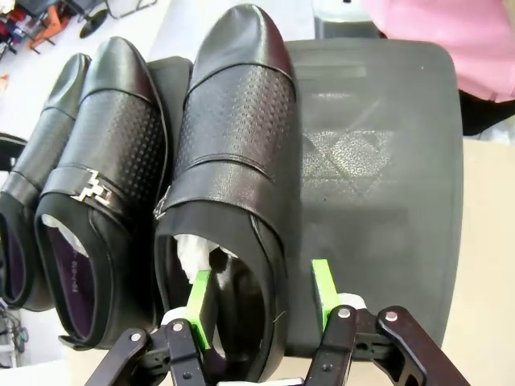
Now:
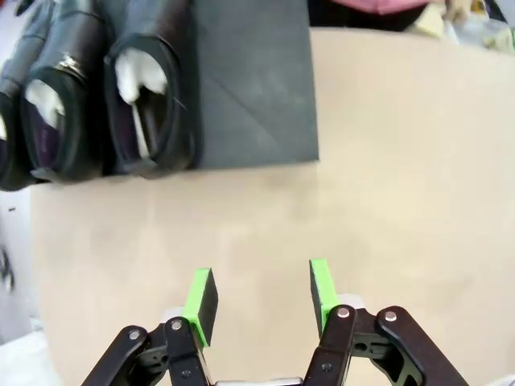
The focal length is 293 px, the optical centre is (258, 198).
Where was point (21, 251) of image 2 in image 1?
hidden
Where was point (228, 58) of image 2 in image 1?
[346, 204]
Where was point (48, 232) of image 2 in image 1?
hidden
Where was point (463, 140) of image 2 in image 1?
out of view
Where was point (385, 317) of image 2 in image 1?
on the gripper
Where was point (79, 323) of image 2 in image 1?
out of view
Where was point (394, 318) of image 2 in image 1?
on the gripper
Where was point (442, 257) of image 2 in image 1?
out of view
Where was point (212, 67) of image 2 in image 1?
[319, 215]
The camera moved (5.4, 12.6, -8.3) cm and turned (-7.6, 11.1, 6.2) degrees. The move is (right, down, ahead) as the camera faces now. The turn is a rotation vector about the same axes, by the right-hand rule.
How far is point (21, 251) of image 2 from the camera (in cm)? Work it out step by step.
Match in image 1: hidden, so can't triangulate
Depth by eye: about 143.2 cm
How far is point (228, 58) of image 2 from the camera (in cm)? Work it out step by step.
Match in image 1: (346, 204)
Lens distortion: too large to triangulate
Depth by eye: about 29.7 cm
